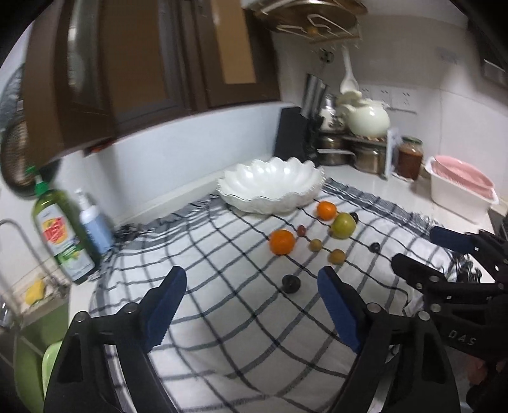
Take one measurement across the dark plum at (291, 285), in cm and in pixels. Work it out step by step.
True size ~ 2.9 cm
Endpoints: (291, 274), (291, 294)
Size in pixels = 294 - 274 = 20 px
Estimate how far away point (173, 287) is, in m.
0.093
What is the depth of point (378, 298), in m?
0.219
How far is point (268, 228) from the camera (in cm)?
41.0
